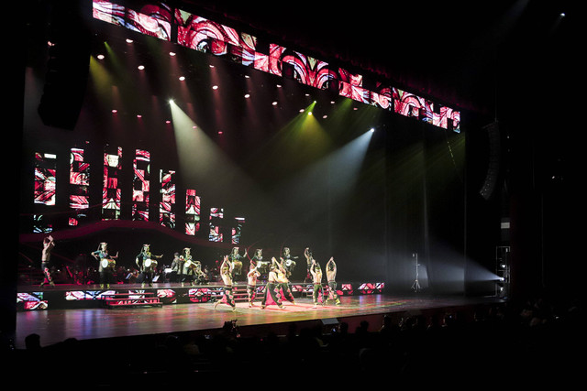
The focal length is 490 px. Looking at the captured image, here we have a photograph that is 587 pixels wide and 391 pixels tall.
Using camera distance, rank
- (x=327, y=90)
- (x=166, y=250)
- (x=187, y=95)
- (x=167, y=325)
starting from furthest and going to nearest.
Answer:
(x=166, y=250), (x=187, y=95), (x=327, y=90), (x=167, y=325)

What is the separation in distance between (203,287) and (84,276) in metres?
4.37

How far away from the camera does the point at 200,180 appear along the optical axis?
19.2 m

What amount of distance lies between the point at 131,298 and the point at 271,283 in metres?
3.77

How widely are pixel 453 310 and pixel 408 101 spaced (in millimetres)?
6321

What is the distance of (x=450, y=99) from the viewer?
14430 mm

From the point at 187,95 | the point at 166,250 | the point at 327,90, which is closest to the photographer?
the point at 327,90

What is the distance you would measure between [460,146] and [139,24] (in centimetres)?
1279

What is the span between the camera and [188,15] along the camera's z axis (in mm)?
10070

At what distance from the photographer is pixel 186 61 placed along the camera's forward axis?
12023 millimetres

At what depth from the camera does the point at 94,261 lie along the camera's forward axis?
1734 centimetres

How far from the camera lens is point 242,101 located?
1617cm

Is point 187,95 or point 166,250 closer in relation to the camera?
point 187,95

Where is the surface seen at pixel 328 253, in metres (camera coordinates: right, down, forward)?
(1.48, 2.42, 20.34)

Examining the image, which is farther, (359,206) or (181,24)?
(359,206)

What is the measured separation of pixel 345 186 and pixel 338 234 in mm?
2032

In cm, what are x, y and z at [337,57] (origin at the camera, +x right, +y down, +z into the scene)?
(105, -332, 1166)

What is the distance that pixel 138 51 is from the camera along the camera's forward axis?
11250 millimetres

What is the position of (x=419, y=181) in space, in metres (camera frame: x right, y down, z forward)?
(4.86, -0.53, 18.75)

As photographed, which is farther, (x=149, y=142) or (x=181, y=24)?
(x=149, y=142)

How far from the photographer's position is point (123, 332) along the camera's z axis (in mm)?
8117

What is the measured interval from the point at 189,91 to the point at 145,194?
5.14 metres

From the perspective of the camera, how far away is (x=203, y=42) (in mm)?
10258
